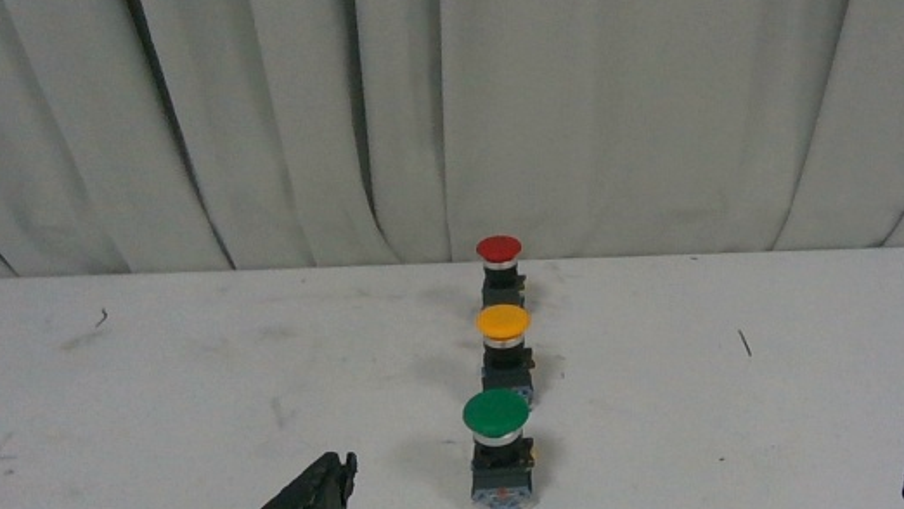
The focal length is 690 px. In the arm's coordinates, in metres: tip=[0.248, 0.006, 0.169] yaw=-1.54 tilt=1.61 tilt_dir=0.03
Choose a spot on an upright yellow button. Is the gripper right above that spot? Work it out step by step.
Upright yellow button: pixel (504, 326)
Going straight down, the gripper lands: below the picture
Error right in the picture ≈ -0.043 m
Error up in the picture ≈ 0.334 m
Picture right, in the arm's axes = (cos(yaw), sin(yaw)) = (cos(-1.54), sin(-1.54)) = (0.031, -1.000)
Picture up, in the arm's axes = (-sin(yaw), cos(yaw)) = (1.000, 0.031)
Move = error right × picture right + error up × picture up = -0.043 × (0.031, -1.000) + 0.334 × (1.000, 0.031) = (0.333, 0.053) m
Goal = tip + move = (0.248, 0.006) + (0.333, 0.053) = (0.581, 0.059) m
Distance to move = √(0.333² + 0.053²) = 0.337 m
Lined up (within 0.02 m)? 0.337 ≥ 0.02, so no
